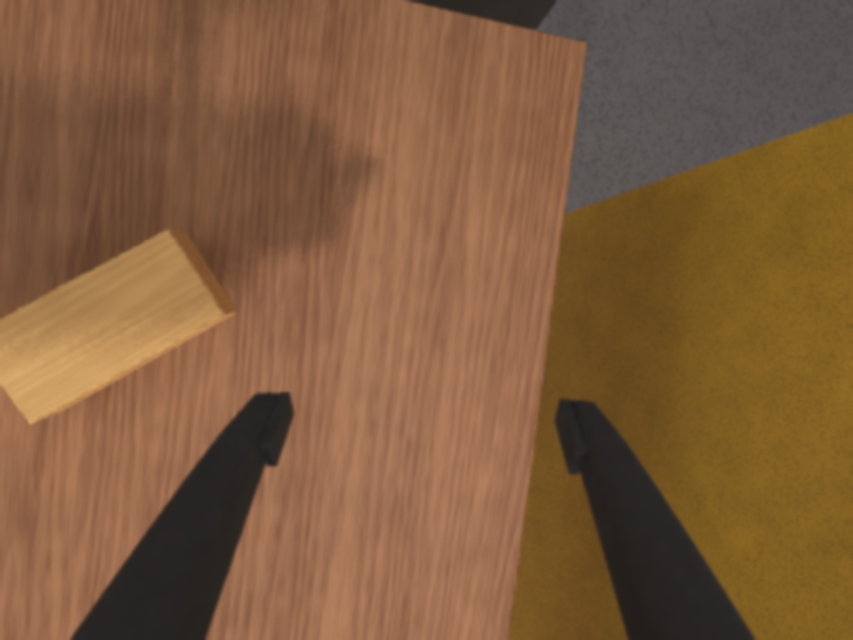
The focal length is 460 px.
gripper tip distance to the block near (107, 324) (meters):
0.211
gripper tip distance to the surface at (60, 329) (meters):
0.225
gripper tip distance to the surface at (22, 360) (meters):
0.238
gripper tip distance to the surface at (274, 177) (meters):
0.218
